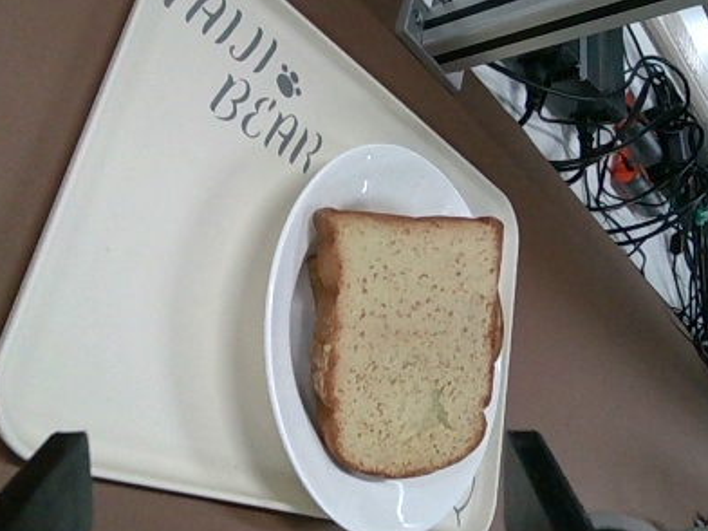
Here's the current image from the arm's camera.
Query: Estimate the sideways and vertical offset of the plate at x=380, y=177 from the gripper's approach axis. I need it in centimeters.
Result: You'd move 3.2 cm right and 4.1 cm up.
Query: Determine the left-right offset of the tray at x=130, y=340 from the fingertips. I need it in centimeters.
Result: 8.4 cm left or so.
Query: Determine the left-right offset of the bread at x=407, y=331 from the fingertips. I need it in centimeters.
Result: 4.5 cm right or so.
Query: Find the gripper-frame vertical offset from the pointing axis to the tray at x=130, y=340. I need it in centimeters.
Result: The gripper should go 2.1 cm down.
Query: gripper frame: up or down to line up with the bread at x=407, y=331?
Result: You'd move down.
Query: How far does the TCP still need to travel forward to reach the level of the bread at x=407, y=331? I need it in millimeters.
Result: About 219 mm, forward only.
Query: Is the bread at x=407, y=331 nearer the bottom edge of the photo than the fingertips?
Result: No.
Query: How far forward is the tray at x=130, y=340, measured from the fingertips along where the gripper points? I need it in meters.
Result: It's 0.144 m.
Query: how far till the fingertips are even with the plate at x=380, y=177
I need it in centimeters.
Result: Approximately 27.5 cm.
